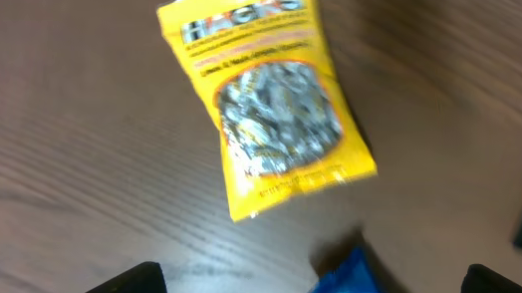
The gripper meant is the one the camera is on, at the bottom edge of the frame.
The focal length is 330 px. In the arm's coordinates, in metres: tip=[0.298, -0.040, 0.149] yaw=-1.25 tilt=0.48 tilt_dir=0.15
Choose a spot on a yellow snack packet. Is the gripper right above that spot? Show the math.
Yellow snack packet: at (242, 33)
Where the gripper would land: (291, 212)
Gap right in the image: about -0.036 m
Gap up in the image: about 0.128 m
Image right, in the arm's axes = (cos(yaw), sin(yaw)) = (cos(-1.25), sin(-1.25)) = (0.315, -0.949)
Image up, in the arm's axes = (-sin(yaw), cos(yaw)) = (0.949, 0.315)
Move = gap right * image right + gap up * image up = -0.036 * (0.315, -0.949) + 0.128 * (0.949, 0.315) = (0.110, 0.074) m
Target = tip + move = (0.298, -0.040) + (0.110, 0.074) = (0.408, 0.034) m
Length of the move = sqrt(0.110^2 + 0.074^2) = 0.133 m
Lined up (within 0.02 m)? 0.133 >= 0.02, so no
